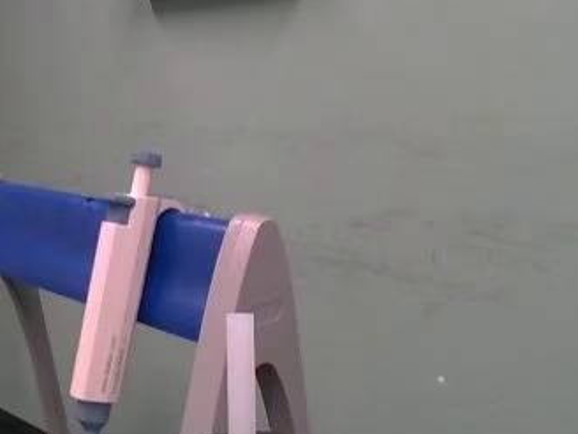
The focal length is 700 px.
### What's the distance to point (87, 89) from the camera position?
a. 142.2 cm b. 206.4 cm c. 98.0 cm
c. 98.0 cm

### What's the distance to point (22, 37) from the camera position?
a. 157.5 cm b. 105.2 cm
b. 105.2 cm

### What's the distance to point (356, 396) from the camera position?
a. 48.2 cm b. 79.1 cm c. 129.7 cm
b. 79.1 cm

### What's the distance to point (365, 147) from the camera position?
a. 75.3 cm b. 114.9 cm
a. 75.3 cm

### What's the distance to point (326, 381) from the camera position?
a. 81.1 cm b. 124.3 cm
a. 81.1 cm

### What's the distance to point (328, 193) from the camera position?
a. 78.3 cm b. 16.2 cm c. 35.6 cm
a. 78.3 cm

